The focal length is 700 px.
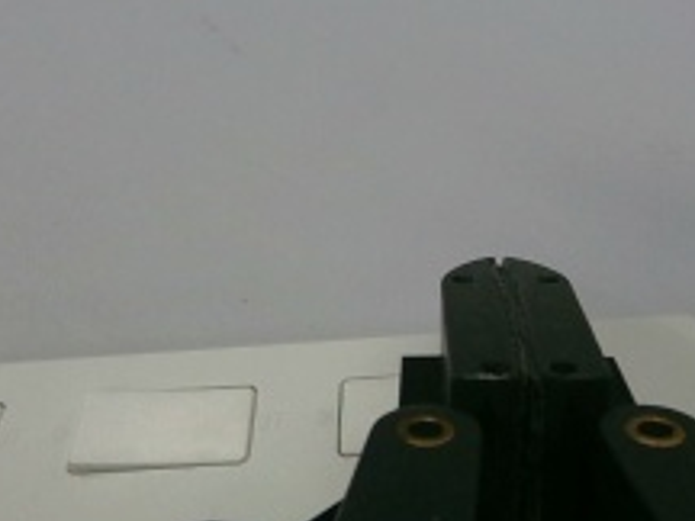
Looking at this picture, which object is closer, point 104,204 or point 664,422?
point 664,422

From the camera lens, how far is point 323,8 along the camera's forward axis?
23.5 centimetres

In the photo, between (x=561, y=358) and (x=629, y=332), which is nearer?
(x=561, y=358)

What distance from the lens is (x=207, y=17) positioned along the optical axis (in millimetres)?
241

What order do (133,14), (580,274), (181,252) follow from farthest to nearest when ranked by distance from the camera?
(133,14) → (181,252) → (580,274)

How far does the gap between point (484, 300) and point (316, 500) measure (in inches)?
1.59

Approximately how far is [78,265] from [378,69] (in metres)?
0.099

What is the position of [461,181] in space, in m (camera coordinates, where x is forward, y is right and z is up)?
(0.175, 0.029, 0.020)

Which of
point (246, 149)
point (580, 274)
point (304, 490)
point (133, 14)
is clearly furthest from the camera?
point (133, 14)

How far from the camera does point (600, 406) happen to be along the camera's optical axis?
0.074 m

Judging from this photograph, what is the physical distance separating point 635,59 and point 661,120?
0.027 meters

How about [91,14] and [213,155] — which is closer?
[213,155]

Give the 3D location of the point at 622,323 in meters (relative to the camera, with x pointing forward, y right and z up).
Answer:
(0.114, 0.047, -0.011)

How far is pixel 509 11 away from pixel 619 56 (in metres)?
0.040

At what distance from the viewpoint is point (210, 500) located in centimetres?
10.9

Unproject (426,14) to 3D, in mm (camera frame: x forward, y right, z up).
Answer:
(224, 26, 79)

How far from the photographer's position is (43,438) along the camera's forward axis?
0.398 ft

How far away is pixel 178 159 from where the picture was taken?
0.198 m

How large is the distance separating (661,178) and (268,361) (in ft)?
0.351

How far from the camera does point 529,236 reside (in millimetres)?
161

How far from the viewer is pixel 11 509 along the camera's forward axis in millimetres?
114

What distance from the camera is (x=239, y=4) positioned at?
0.243 meters
